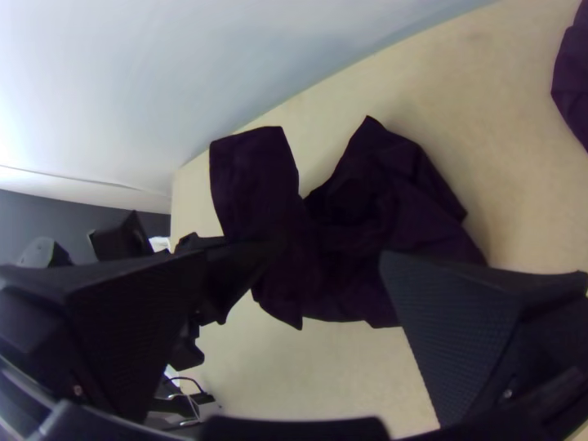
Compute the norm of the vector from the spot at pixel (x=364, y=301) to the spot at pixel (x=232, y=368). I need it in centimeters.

40.2

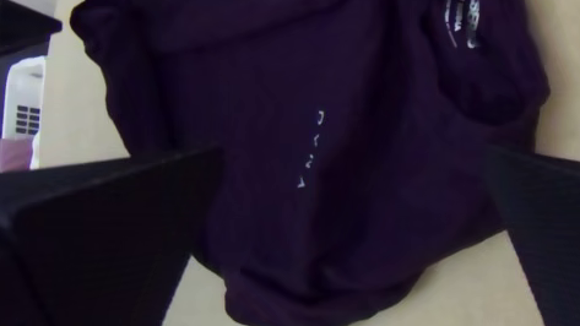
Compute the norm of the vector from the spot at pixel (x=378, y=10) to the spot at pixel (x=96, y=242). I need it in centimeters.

23.8

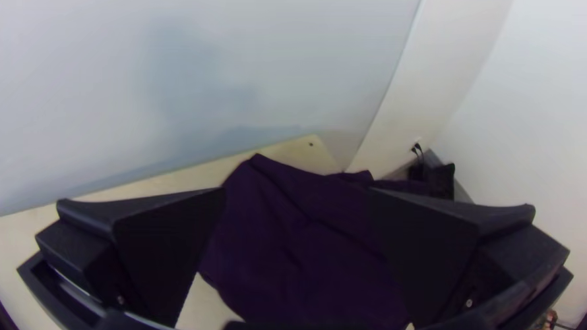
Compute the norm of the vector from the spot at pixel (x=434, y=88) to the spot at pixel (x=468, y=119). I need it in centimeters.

65.8

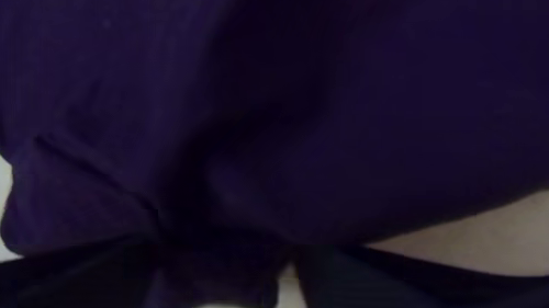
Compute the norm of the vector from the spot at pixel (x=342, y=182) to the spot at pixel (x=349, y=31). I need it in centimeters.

4.1

